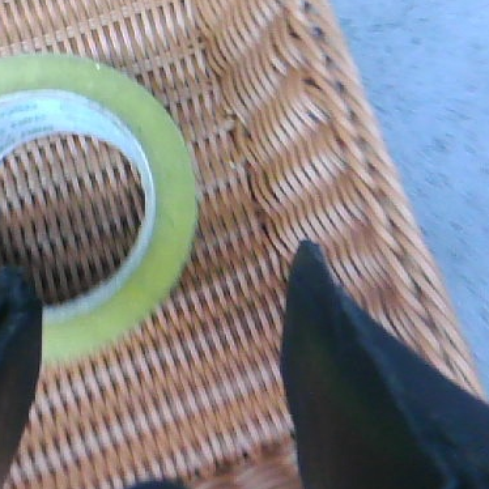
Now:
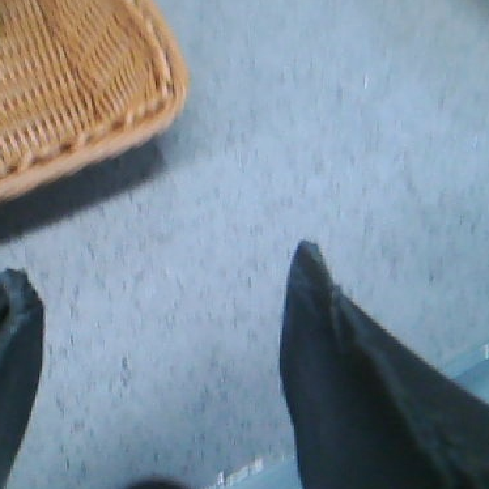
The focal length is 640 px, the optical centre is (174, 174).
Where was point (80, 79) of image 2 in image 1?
hidden
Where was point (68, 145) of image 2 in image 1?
out of view
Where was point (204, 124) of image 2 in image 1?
hidden
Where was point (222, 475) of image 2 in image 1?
out of view
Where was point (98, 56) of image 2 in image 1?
hidden
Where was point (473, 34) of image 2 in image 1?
out of view
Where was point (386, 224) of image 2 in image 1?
out of view
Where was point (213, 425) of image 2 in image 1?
out of view
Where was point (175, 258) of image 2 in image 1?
out of view
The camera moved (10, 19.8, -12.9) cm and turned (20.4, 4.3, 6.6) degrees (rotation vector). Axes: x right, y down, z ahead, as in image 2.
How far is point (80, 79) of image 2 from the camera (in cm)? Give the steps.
Same point in image 1: hidden, so can't triangulate
Depth ≈ 36.3 cm
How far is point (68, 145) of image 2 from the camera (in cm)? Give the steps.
Same point in image 1: out of view, so can't triangulate
Depth ≈ 27.6 cm
